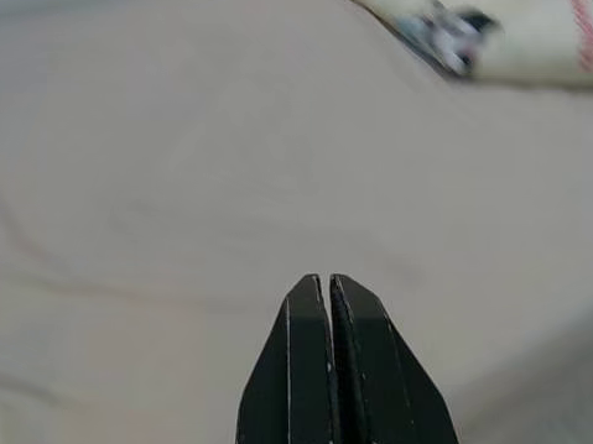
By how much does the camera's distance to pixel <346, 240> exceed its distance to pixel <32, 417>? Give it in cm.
12.0 cm.

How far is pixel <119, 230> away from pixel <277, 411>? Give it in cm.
48.3 cm.

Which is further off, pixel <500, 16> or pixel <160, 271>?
Pixel <500, 16>.

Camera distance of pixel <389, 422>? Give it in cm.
6.9 cm.

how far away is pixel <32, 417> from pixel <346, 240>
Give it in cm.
31.4 cm.

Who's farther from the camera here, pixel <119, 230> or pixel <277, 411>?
Pixel <119, 230>.

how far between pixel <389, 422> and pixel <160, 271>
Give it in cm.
44.2 cm.

